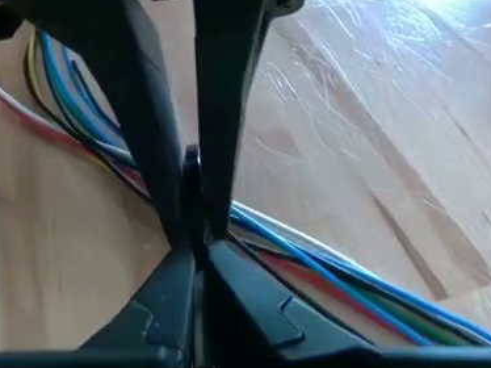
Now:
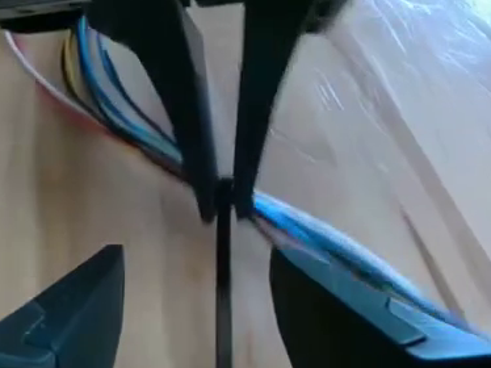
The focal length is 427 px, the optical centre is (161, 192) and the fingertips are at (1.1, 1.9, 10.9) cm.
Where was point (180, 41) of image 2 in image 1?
[124, 25]
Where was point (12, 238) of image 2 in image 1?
out of view
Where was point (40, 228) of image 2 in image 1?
out of view
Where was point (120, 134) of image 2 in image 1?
[90, 147]
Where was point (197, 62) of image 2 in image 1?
[149, 52]
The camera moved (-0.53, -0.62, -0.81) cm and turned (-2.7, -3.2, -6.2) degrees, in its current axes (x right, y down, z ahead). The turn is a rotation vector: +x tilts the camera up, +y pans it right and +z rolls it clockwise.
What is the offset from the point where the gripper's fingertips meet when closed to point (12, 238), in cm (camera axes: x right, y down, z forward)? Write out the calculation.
In image 1: out of view, so can't triangulate
Depth by eye ≈ 16.8 cm
Right of the camera = (x − centre x) × depth / focal length = (12 − 161) × 16.8 / 427 = -5.9 cm
Down from the camera = (y − centre y) × depth / focal length = (238 − 192) × 16.8 / 427 = 1.8 cm
From the fingertips = (right, down, depth) − fingertips = (-5.9, 1.8, 16.8) − (1.1, 1.9, 10.9) = (-7.0, -0.1, 5.9) cm
Is that point where the fingertips would close? no
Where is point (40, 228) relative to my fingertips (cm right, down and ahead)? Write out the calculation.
In image 1: out of view, so can't triangulate
Depth by eye ≈ 17.1 cm
Right of the camera = (x − centre x) × depth / focal length = (40 − 161) × 17.1 / 427 = -4.8 cm
Down from the camera = (y − centre y) × depth / focal length = (228 − 192) × 17.1 / 427 = 1.4 cm
From the fingertips = (right, down, depth) − fingertips = (-4.8, 1.4, 17.1) − (1.1, 1.9, 10.9) = (-5.9, -0.5, 6.2) cm
Is that point where the fingertips would close? no
